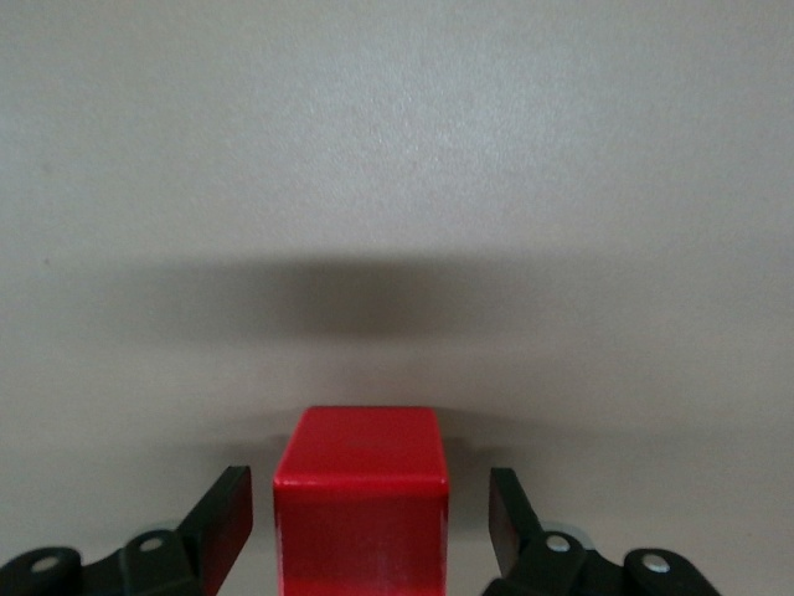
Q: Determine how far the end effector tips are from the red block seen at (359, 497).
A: 0.03 metres
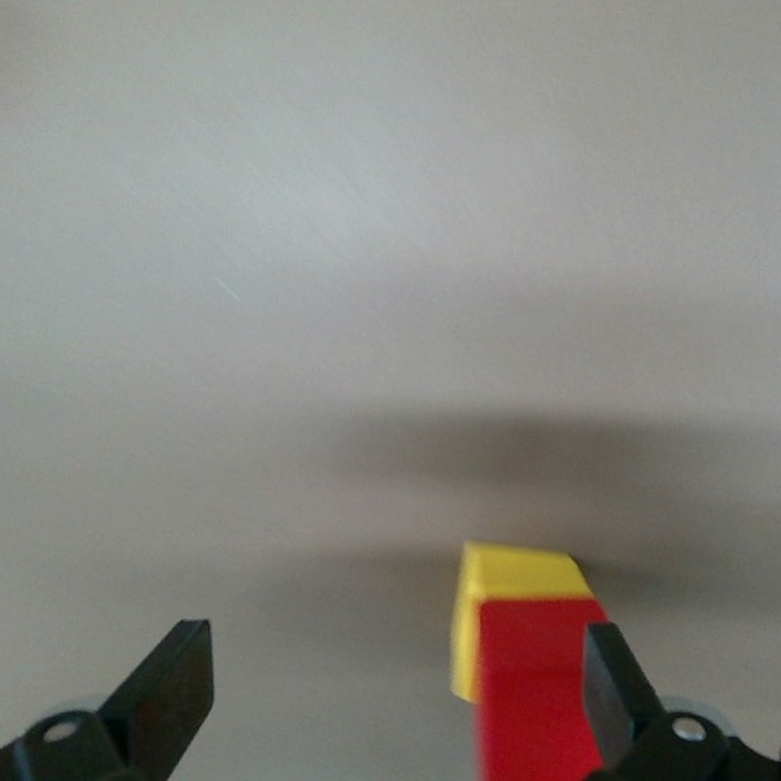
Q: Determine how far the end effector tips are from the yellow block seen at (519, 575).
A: 0.11 metres
